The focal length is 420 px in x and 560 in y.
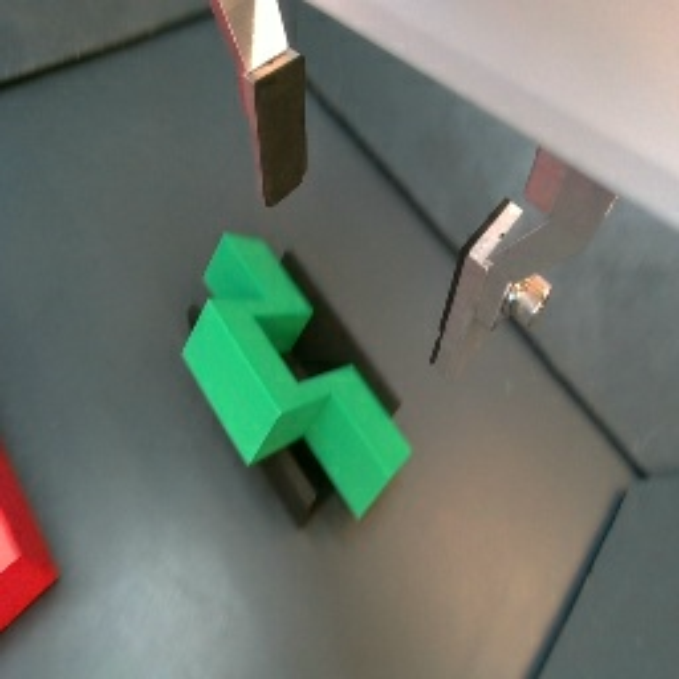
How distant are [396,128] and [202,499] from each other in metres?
0.311

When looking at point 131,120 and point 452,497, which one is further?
point 131,120

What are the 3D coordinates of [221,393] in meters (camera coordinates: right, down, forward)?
(-0.057, 0.020, 0.216)

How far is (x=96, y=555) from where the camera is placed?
24.5 cm

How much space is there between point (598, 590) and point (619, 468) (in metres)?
0.092

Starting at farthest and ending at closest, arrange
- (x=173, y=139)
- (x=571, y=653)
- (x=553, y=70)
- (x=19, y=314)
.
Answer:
1. (x=173, y=139)
2. (x=19, y=314)
3. (x=571, y=653)
4. (x=553, y=70)

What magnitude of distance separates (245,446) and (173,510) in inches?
3.43

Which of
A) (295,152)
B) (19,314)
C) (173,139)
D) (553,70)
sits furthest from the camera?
(173,139)

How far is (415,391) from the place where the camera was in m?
0.327

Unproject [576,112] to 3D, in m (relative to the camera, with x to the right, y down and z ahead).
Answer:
(0.036, -0.026, 0.061)

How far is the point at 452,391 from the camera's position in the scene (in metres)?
0.333

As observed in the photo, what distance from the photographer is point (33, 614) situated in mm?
229

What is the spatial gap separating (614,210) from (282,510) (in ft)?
1.035

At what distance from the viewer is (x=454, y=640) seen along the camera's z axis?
0.262m

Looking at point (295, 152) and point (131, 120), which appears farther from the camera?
point (131, 120)

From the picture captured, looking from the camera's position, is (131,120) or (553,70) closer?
(553,70)

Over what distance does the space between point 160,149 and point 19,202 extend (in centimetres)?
11.6

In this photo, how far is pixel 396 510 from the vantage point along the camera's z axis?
288 mm

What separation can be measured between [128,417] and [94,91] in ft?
0.853

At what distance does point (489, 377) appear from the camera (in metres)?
0.345

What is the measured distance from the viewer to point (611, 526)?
0.312 meters

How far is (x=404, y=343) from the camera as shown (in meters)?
0.343

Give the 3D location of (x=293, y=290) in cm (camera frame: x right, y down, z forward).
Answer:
(-2.8, -2.8, 30.2)
